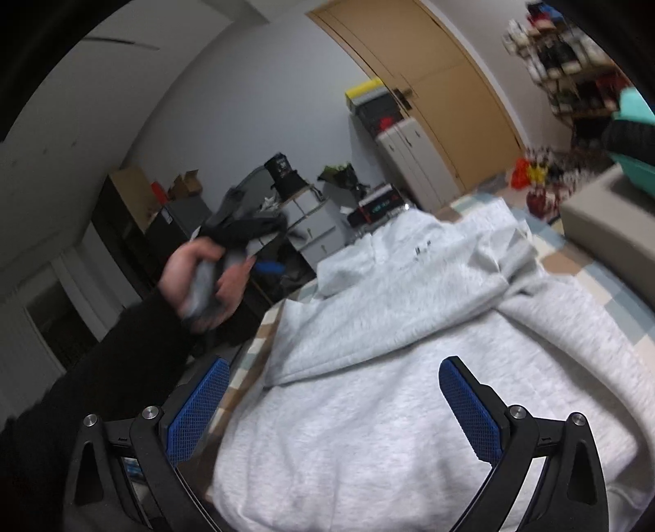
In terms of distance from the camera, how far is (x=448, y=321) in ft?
0.820

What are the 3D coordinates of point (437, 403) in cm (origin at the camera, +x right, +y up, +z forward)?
(8.9, -10.4, 19.0)

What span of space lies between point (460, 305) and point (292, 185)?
5.006 ft

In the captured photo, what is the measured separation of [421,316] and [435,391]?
11.0 centimetres

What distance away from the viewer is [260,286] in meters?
2.005

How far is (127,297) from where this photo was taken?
2094 millimetres

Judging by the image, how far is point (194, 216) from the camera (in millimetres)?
1853

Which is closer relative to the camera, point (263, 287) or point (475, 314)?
point (475, 314)

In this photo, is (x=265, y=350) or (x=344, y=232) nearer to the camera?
(x=265, y=350)

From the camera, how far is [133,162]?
6.181ft

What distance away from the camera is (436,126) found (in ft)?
4.996

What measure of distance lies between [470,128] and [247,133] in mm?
1767

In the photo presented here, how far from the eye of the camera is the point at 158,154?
1.836m

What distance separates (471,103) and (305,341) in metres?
2.078

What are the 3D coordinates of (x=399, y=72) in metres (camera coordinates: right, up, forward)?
(0.480, 1.571, 1.357)

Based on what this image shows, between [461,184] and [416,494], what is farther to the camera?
[461,184]

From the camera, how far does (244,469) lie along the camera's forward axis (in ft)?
0.763
